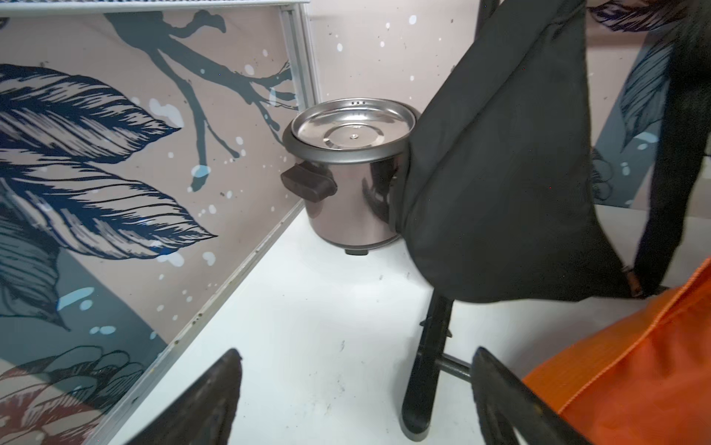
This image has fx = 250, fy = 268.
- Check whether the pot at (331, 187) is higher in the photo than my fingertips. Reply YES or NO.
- YES
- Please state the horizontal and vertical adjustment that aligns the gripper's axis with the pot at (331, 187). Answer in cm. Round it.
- left: 3 centimetres and down: 2 centimetres
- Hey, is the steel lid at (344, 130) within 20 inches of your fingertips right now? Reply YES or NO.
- YES
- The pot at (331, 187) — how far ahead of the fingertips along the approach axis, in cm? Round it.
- approximately 23 centimetres
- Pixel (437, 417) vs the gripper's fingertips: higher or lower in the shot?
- lower
